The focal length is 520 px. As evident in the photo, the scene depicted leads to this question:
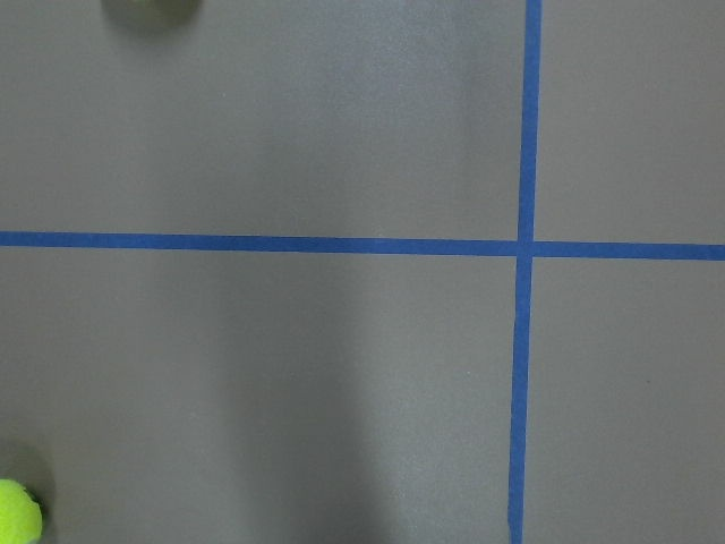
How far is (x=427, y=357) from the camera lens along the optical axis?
1.140 ft

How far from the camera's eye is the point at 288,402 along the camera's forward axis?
35.4 cm

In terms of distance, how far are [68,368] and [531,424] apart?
31.7 cm

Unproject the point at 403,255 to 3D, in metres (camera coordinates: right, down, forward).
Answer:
(0.027, -0.010, 0.345)

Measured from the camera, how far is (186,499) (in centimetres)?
36.0

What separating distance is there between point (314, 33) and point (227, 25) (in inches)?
2.29

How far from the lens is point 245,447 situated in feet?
1.17

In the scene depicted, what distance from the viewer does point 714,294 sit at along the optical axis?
335mm

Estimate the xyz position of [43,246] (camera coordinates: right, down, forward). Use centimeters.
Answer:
(-21.8, -1.6, 35.6)

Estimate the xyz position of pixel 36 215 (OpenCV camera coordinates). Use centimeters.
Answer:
(-22.2, -3.7, 35.6)

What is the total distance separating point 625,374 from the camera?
34.1cm

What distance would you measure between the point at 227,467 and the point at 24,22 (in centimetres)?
33.1

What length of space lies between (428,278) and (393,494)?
0.488 feet

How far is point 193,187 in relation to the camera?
1.147 feet

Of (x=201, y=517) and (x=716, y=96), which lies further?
(x=201, y=517)

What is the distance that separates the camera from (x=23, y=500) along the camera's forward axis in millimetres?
337

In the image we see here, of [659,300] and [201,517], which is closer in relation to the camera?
[659,300]

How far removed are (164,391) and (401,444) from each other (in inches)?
6.51

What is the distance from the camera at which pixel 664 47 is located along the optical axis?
12.98 inches

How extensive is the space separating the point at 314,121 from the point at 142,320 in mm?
177
